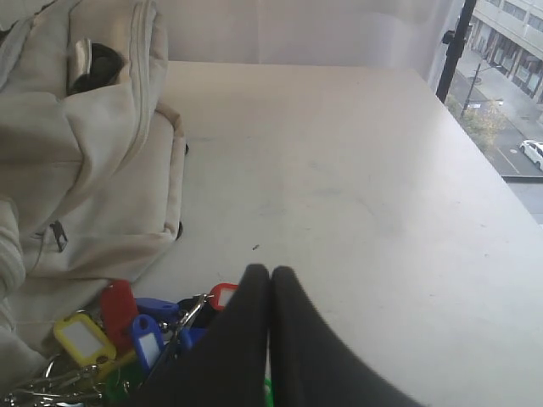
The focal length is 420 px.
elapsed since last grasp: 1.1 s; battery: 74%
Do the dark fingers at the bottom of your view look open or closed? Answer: They look closed
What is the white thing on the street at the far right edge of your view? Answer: A car
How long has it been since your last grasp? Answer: 1.1 s
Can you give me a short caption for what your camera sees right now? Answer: Colorful key tags and beige fabric on a white table
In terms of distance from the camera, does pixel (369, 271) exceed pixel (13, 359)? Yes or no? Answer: Yes.
